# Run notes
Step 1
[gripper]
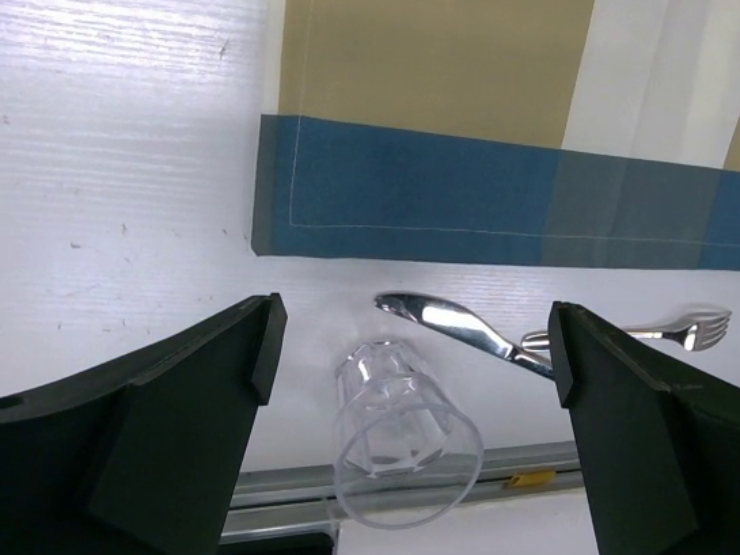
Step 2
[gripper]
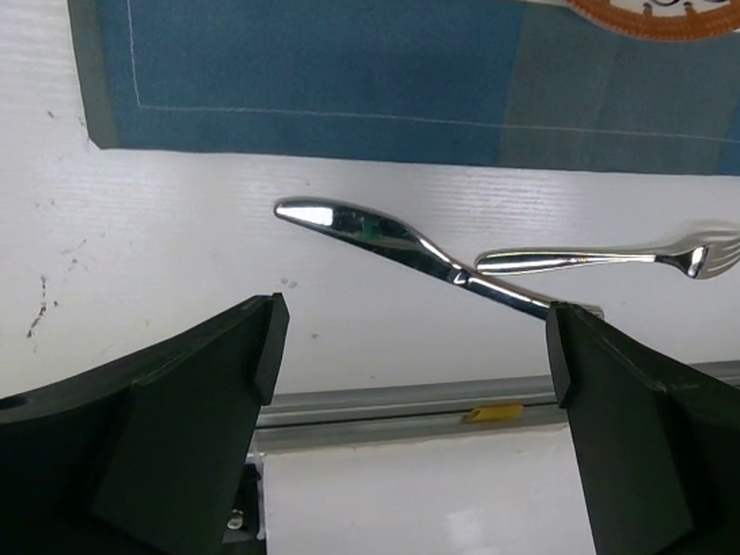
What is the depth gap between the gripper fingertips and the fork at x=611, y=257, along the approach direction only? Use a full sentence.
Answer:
The approach depth from the fingertips to the fork at x=611, y=257 is about 129 mm.
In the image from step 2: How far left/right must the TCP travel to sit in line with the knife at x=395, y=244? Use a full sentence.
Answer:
The lateral shift required before the jaws line up with the knife at x=395, y=244 is 16 mm left.
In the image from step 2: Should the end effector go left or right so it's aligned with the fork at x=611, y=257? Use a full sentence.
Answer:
To bring the tool in line with the fork at x=611, y=257, nudge it right.
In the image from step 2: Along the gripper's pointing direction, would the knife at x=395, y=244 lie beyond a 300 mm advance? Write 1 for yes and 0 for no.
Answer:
0
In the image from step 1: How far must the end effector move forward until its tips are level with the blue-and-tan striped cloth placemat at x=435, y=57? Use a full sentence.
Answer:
Counting only the direction the gripper points, the blue-and-tan striped cloth placemat at x=435, y=57 is ahead of the jaw tips by 196 mm.
